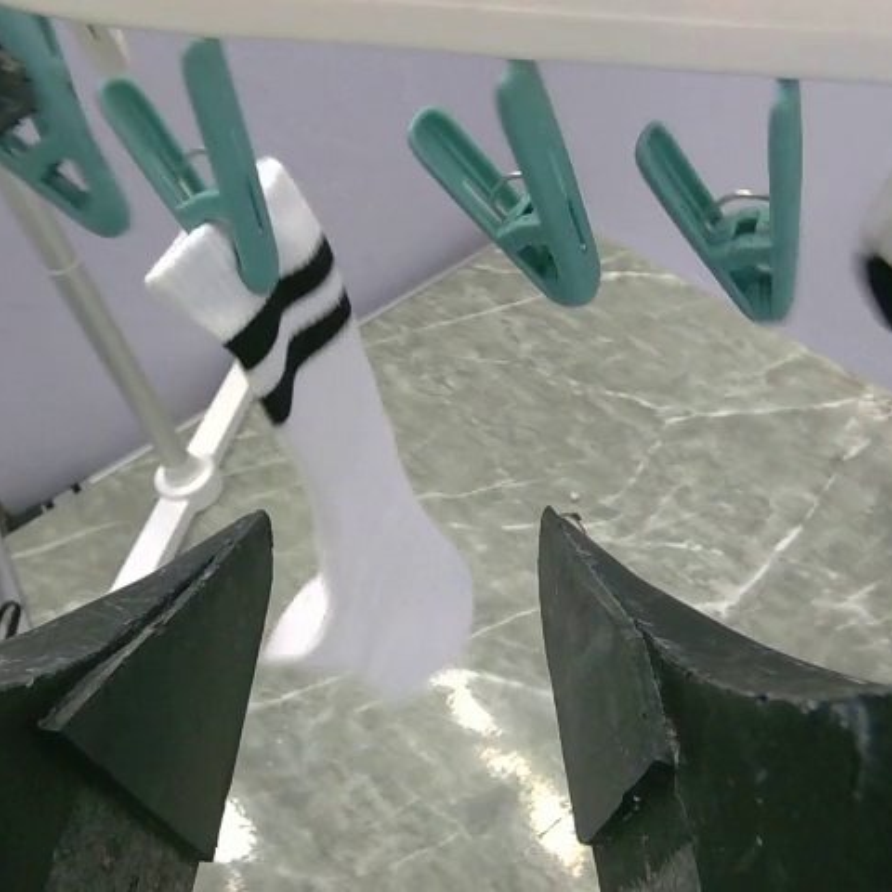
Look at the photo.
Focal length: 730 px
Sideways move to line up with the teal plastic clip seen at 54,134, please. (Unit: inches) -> left by 3.7 inches
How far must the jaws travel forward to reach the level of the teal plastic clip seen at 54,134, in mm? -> about 104 millimeters
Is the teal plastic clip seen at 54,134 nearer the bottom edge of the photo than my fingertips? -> no
